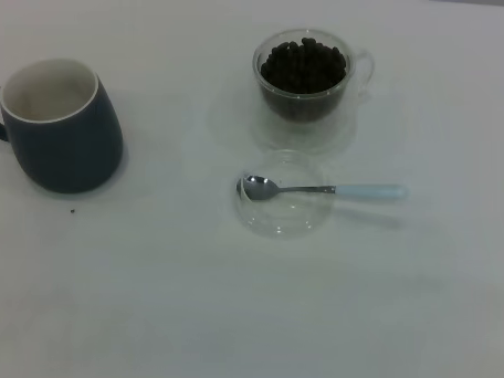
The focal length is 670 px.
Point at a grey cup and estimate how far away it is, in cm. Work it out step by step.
Pixel: (58, 126)
Endpoints: (14, 150), (111, 102)
Size in pixels = sqrt((111 - 14)**2 + (150 - 102)**2) = 108 px
Real size ~ 9.2 cm
Distance = focal length * real size / size in pixels = 670 * 9.2 / 108 = 57.1 cm
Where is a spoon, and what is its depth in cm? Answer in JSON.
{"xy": [325, 190], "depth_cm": 59.6}
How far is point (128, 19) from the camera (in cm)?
72.9
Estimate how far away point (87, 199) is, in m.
0.60
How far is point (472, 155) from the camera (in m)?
0.61
